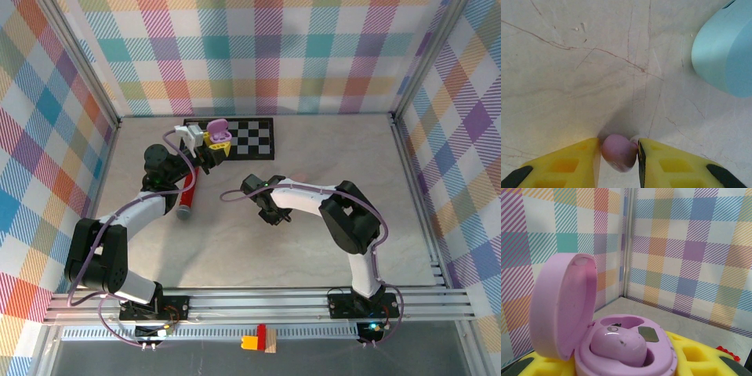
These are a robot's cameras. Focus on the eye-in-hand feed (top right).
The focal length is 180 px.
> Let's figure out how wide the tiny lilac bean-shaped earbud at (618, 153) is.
I'd estimate 2 cm.
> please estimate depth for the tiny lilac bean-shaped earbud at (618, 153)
The depth is 8 cm.
